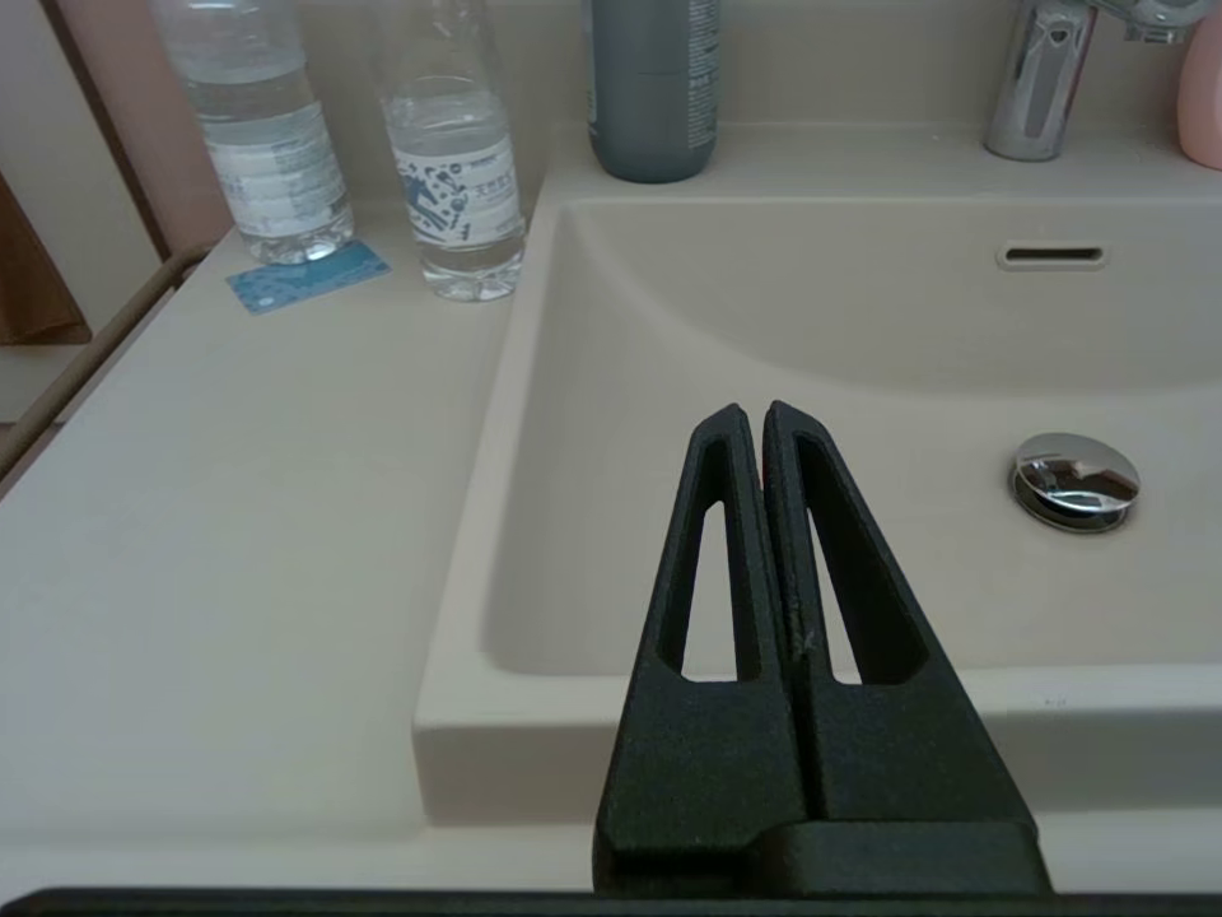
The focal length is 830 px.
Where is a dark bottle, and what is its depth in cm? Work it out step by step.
Position in the image: (661, 65)
Endpoints: (589, 91), (718, 91)
Size in pixels = 718 − 589 = 129 px
Physical size ≈ 7.0 cm
Depth = focal length × physical size ÷ size in pixels = 830 × 7.0 ÷ 129 = 45.0 cm
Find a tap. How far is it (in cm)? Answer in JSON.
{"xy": [1022, 93], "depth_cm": 47.8}
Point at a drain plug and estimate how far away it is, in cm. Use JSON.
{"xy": [1073, 482], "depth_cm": 44.7}
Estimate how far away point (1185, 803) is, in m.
0.248
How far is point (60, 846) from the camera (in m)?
0.251
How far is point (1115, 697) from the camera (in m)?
0.216
